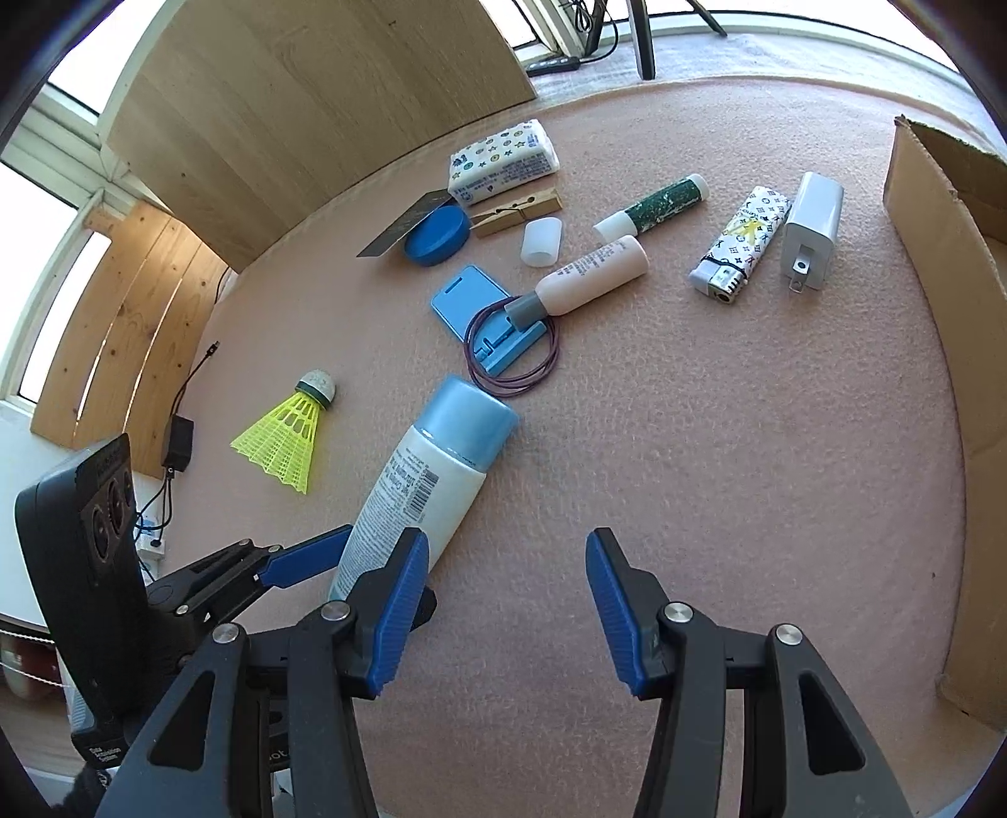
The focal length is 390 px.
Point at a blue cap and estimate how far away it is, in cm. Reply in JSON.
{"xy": [463, 421], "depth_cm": 13.0}
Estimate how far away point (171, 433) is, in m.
0.369
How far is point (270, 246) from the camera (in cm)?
46.6
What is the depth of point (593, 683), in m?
0.129
